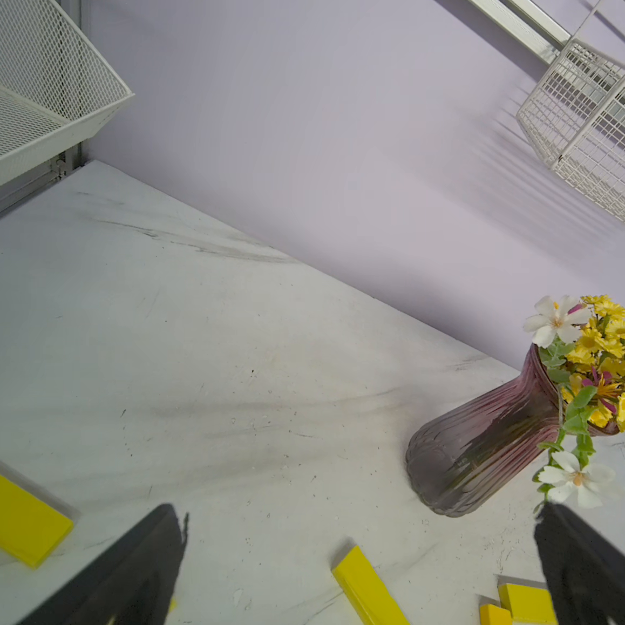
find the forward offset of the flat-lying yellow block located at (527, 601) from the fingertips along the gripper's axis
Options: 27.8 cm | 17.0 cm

17.0 cm

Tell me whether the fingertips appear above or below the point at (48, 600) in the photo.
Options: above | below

above

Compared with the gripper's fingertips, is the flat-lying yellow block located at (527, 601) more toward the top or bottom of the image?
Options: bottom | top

bottom

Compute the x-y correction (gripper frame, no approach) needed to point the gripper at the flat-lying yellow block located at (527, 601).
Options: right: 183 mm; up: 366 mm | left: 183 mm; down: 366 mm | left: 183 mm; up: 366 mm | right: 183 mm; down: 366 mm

right: 183 mm; down: 366 mm

